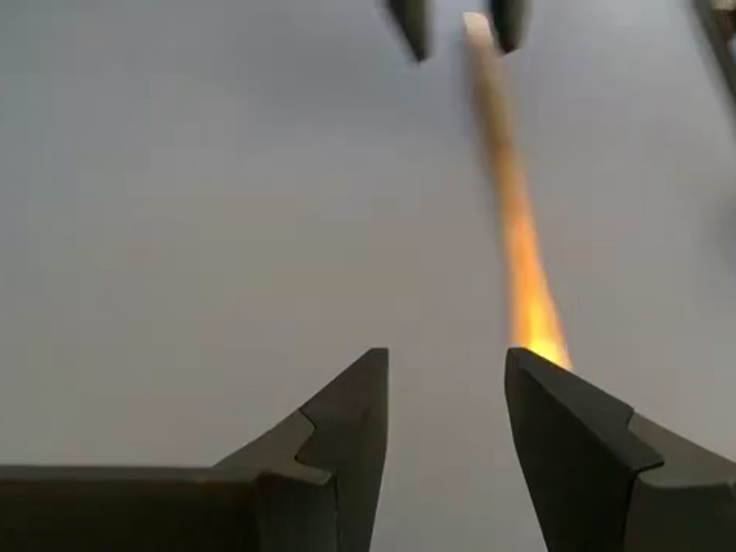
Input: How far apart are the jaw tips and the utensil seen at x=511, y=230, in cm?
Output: 10 cm
